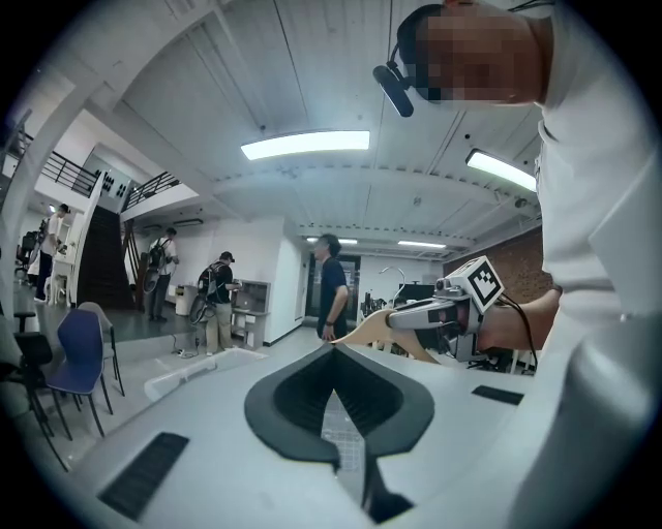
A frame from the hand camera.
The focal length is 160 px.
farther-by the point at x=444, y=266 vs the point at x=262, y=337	2.02m
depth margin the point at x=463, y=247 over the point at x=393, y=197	1.30m
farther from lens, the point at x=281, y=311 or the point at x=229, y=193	the point at x=281, y=311
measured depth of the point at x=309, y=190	2.48m
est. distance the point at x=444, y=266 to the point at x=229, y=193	6.54m
